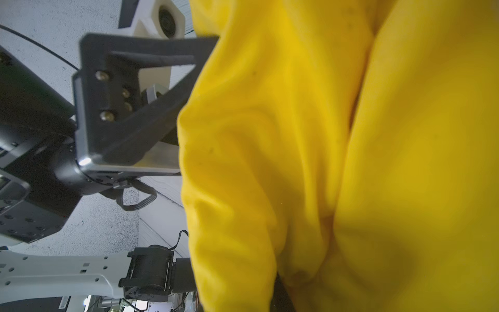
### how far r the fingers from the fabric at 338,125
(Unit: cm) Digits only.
7.7

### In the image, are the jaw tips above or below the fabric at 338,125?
below

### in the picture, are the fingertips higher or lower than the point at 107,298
higher

